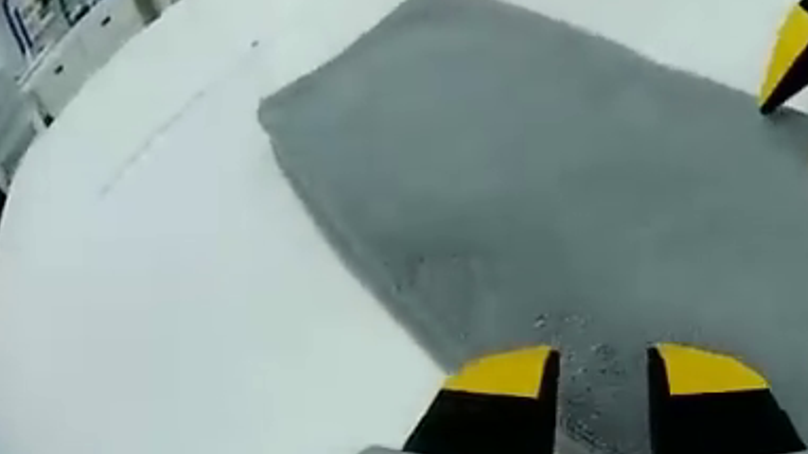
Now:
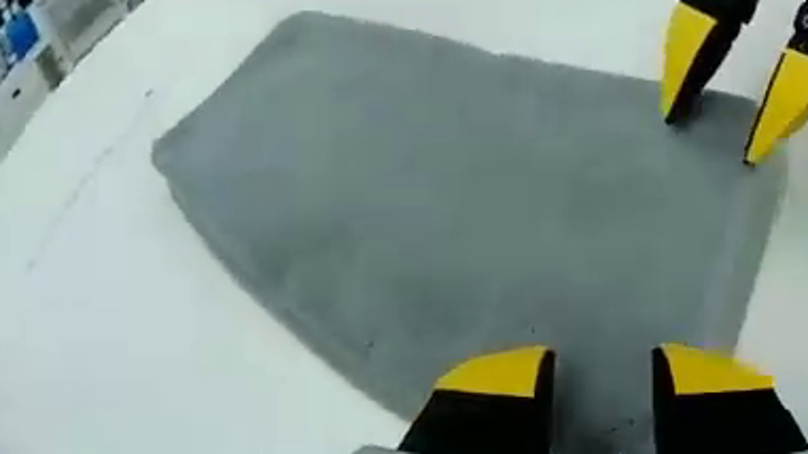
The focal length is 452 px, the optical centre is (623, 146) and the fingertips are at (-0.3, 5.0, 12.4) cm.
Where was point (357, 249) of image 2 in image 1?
[454, 226]
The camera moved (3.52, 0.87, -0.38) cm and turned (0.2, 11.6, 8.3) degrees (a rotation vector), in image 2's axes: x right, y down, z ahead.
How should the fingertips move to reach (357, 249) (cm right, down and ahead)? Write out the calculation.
Match in image 1: (454, 226)
Lens distortion: too large to triangulate
Estimated depth ≈ 17.7 cm
Right of the camera ≈ -12.2 cm
Down from the camera ≈ 4.7 cm
From the fingertips = (right, down, depth) − fingertips = (-12.2, 4.7, 17.7) − (-0.3, 5.0, 12.4) = (-11.9, -0.3, 5.3) cm
Between the fingers? no
